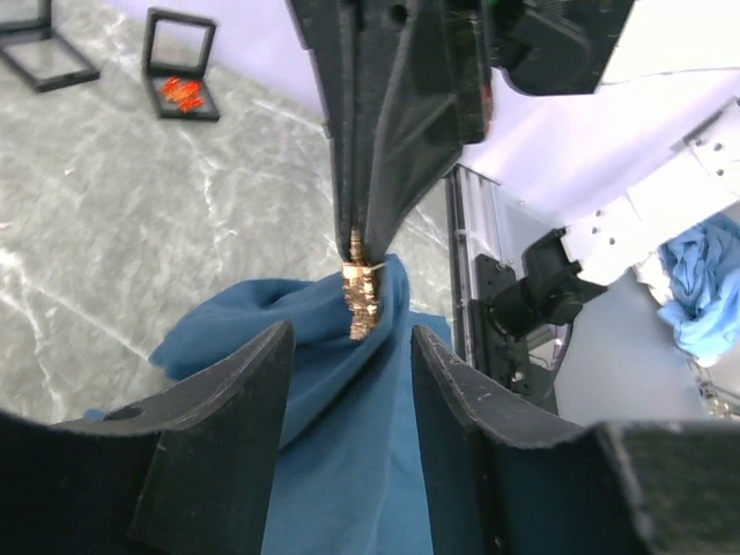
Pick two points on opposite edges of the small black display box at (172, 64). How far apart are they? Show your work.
True span ≈ 6.9 cm
Opposite edges: (143, 65), (207, 64)
Span in pixels = √((207 - 143)² + (65 - 64)²) = 64 px
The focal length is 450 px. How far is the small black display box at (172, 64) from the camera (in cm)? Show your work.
Depth = focal length · true span / span in pixels = 450 · 6.9 / 64 = 48.5 cm
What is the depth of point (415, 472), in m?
0.416
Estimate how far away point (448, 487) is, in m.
0.080
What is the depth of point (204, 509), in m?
0.072
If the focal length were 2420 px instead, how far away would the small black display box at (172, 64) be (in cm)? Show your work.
Depth = focal length · true span / span in pixels = 2420 · 6.9 / 64 = 260.9 cm
